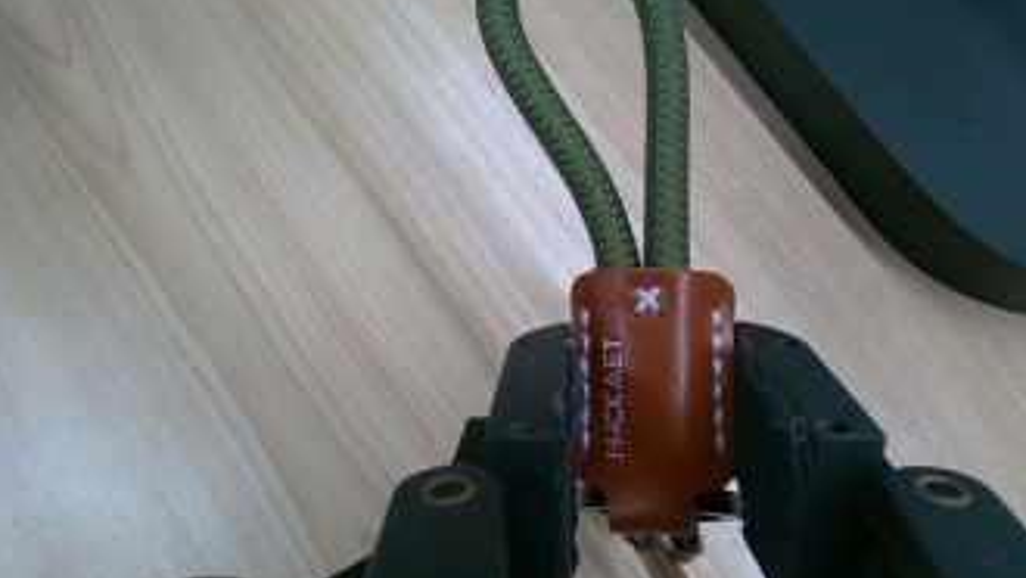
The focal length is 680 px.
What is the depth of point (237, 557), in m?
0.189
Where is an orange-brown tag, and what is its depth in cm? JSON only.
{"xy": [654, 315], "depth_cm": 9.3}
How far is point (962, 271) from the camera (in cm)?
20.5
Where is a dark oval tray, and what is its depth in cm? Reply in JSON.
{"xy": [1015, 100], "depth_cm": 23.0}
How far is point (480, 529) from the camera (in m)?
0.065
